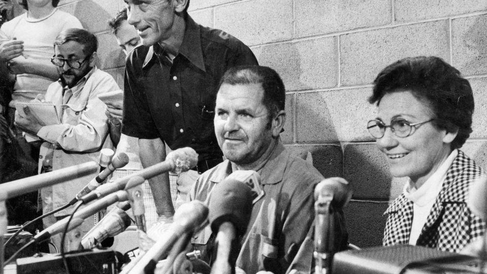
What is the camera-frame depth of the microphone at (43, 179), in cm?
119.6
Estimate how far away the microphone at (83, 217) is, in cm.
149.6
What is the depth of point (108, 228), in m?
1.560
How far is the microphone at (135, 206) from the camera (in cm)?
140.8
